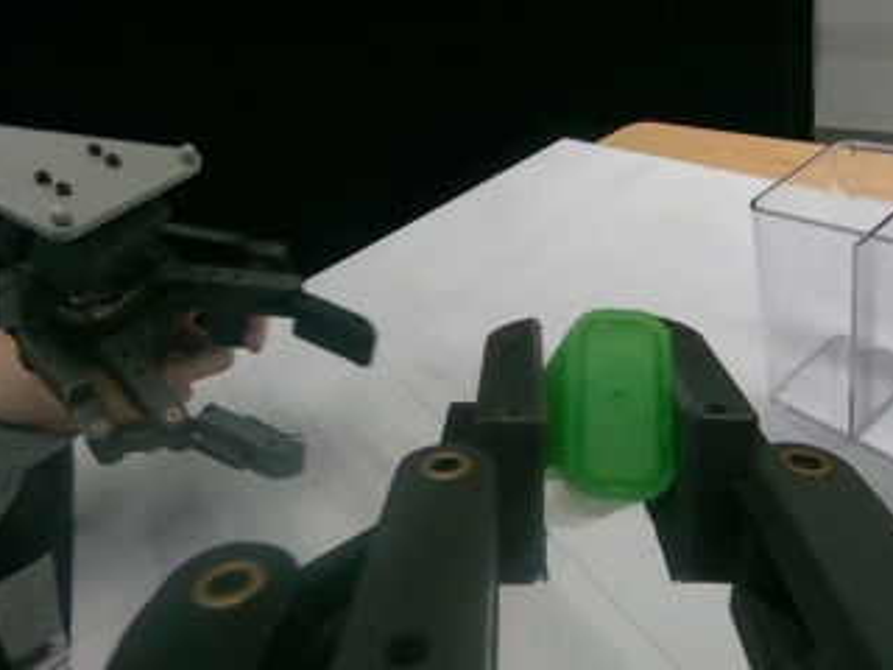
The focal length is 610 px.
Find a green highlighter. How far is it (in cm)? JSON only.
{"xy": [612, 425], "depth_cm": 8.2}
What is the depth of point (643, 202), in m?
0.471
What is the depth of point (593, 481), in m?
0.080
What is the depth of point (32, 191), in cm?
20.5
